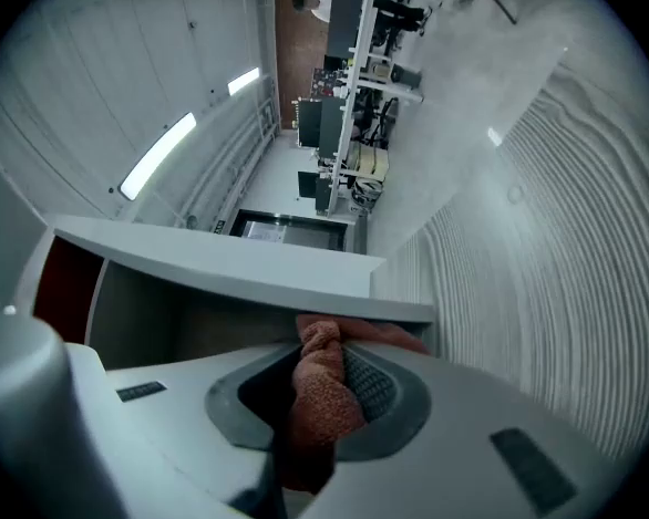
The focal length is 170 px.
Check whether the distance from the camera to the spot at pixel <393, 209> is below 80cm. (yes/no)
=> No
Check whether the distance from the camera to the orange terry cloth near <318, 404> is below 3.8cm. (yes/no)
=> No
Check whether the distance from the camera to the spot at pixel <378, 126> is below 95cm. (yes/no)
=> No
Check whether the distance from the camera to the spot at pixel <325, 199> is below 400cm. (yes/no)
=> Yes
Check whether the distance from the camera to the spot at pixel <282, 175> is below 200cm. (yes/no)
=> No
Check whether the distance from the camera to the spot at pixel <214, 218> is below 100cm. (yes/no)
=> No
